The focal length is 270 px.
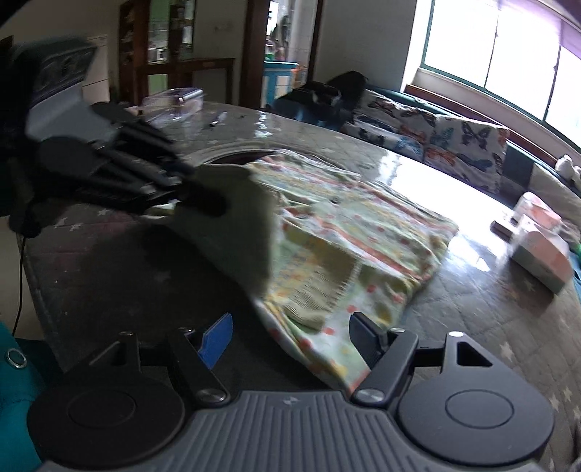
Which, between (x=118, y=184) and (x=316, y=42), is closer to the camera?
(x=118, y=184)

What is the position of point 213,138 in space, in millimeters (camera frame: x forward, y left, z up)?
(522, 161, 239)

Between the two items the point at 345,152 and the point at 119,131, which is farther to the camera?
the point at 345,152

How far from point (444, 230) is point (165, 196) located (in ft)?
1.107

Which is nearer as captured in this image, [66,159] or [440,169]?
[66,159]

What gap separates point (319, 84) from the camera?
1501 mm

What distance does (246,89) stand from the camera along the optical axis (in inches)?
96.97

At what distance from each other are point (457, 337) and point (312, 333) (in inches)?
5.08

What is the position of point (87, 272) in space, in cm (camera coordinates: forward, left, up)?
(22.5, 21.3, -2.2)

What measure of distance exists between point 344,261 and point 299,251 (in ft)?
0.149

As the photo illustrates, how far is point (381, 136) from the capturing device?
5.220ft

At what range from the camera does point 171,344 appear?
0.078 meters

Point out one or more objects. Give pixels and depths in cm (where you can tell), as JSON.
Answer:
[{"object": "butterfly-print sofa", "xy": [435, 134], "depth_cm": 152.6}, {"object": "clear box", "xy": [174, 102]}]

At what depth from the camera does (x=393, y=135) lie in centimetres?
159.0

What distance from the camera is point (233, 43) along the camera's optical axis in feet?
7.127

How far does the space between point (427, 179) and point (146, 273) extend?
0.522 meters

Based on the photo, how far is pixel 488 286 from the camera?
0.273m

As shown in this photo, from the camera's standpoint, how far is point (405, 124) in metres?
1.606
